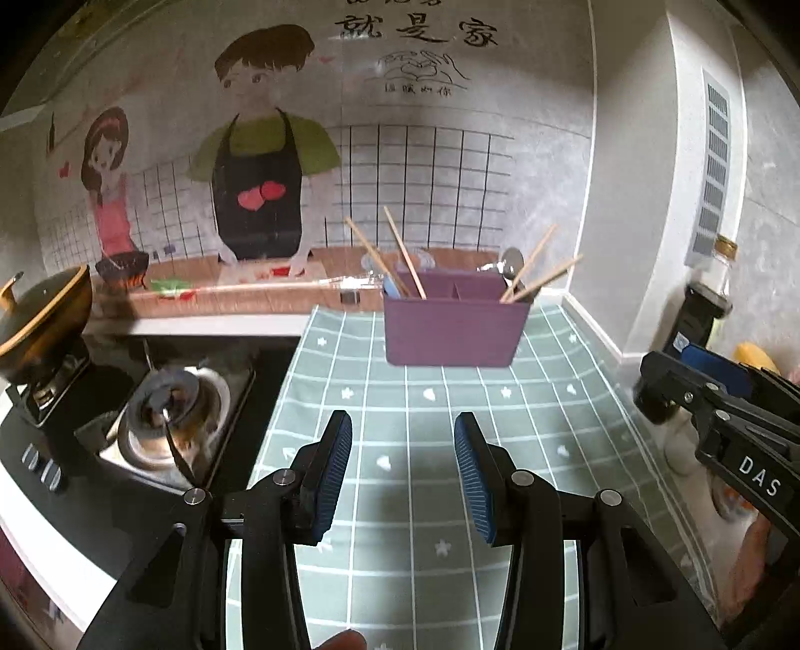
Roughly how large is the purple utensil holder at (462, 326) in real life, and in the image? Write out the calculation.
Actual size ≈ 17.8 cm
Edges: (384, 317), (526, 319)
Size in the image = sqrt((526 - 384)^2 + (319 - 317)^2) = 142 px
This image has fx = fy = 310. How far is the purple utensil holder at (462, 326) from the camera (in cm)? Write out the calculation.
Depth = focal length * actual size / size in the image = 310 * 17.8 / 142 = 38.9 cm
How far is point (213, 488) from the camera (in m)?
0.236
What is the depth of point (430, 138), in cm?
37.3
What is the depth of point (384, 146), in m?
0.380
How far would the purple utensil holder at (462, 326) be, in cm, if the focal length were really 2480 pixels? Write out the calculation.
Depth = focal length * actual size / size in the image = 2480 * 17.8 / 142 = 310.9 cm
